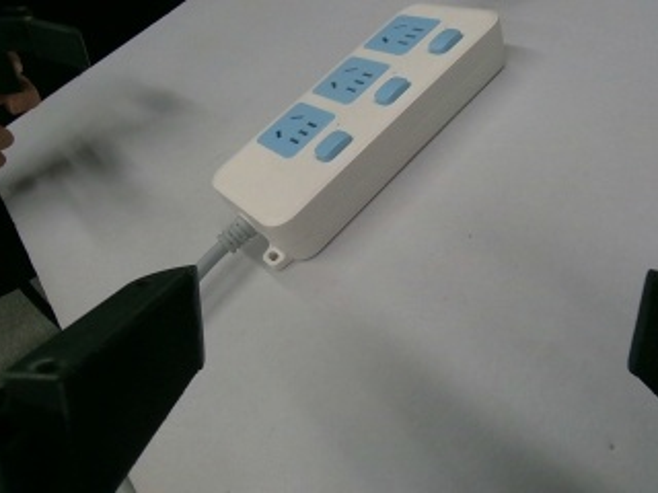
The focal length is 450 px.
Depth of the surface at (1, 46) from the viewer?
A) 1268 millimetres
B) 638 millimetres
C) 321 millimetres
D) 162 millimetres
C
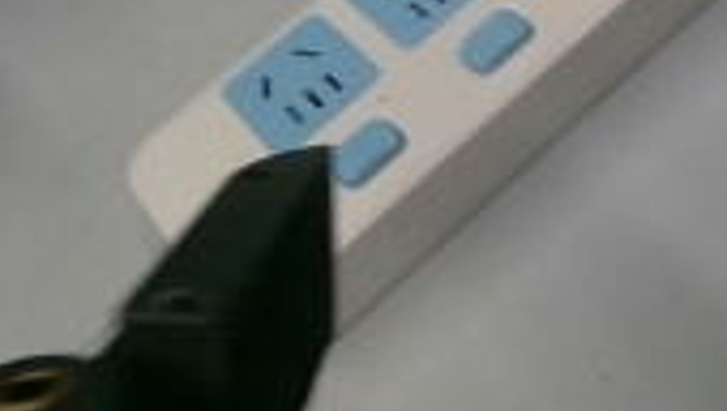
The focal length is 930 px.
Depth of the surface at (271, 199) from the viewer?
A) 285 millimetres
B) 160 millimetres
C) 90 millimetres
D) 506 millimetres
C
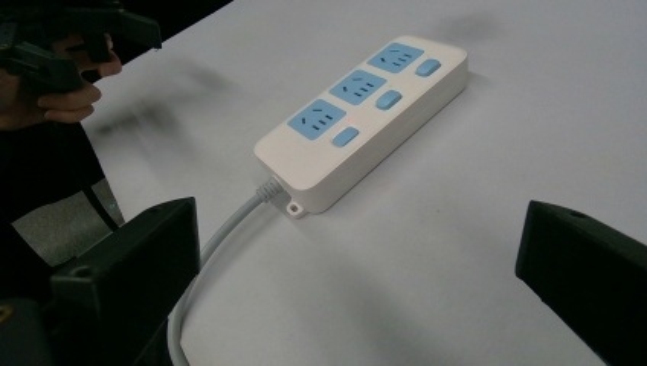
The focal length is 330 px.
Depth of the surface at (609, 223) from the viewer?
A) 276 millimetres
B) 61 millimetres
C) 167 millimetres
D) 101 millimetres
C
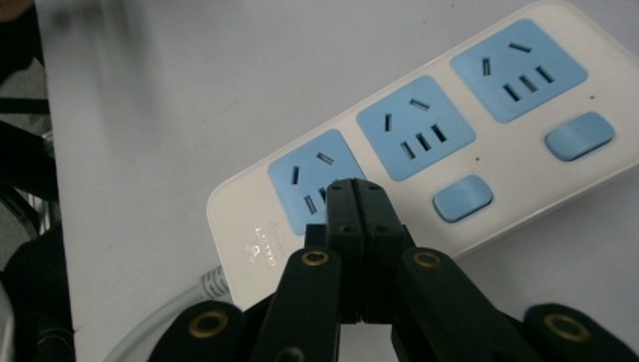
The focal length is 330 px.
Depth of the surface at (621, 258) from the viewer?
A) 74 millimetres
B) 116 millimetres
B
